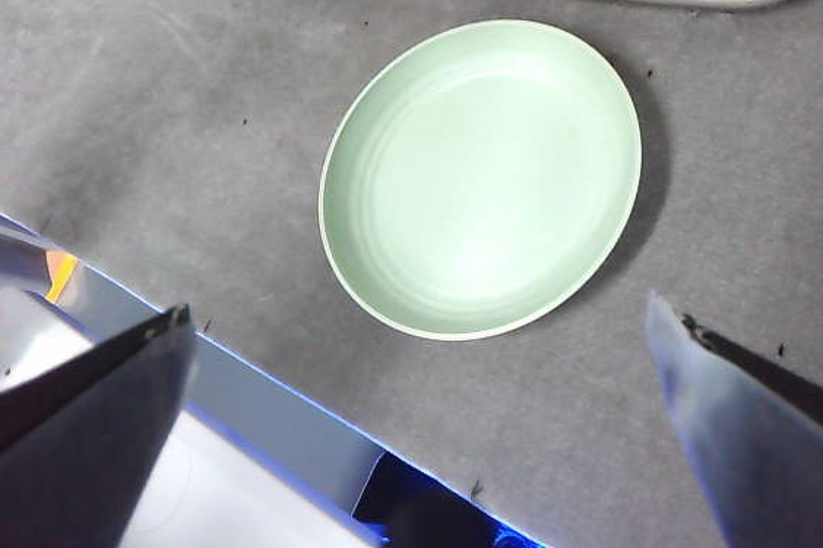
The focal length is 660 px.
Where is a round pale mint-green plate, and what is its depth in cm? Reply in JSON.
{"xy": [373, 116], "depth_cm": 42.8}
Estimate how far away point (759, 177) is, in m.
0.333
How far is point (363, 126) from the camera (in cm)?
42.7
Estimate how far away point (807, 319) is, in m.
0.302
